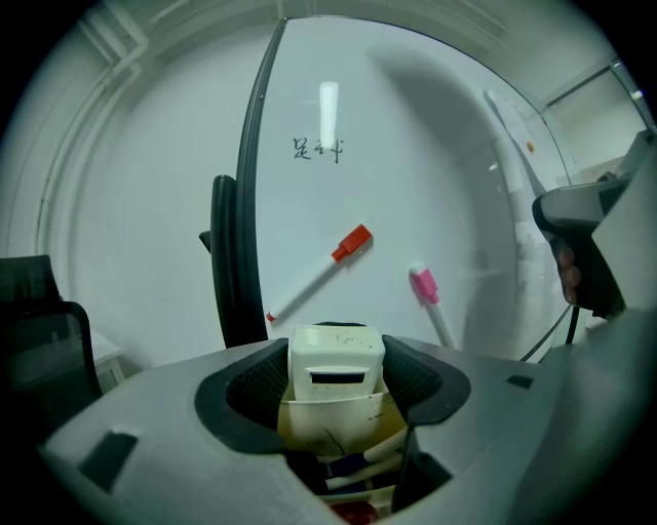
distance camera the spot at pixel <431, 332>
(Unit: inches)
The depth is 5.4 inches.
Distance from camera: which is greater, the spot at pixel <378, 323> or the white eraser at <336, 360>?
It would be the spot at pixel <378, 323>.
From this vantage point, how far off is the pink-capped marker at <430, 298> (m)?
0.130 metres from the camera.
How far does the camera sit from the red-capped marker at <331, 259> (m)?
About 0.124 metres.
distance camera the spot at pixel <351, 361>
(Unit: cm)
It's roughly 6.6 centimetres from the lens.
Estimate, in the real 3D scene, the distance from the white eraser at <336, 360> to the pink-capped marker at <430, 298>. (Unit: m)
It's about 0.112 metres.
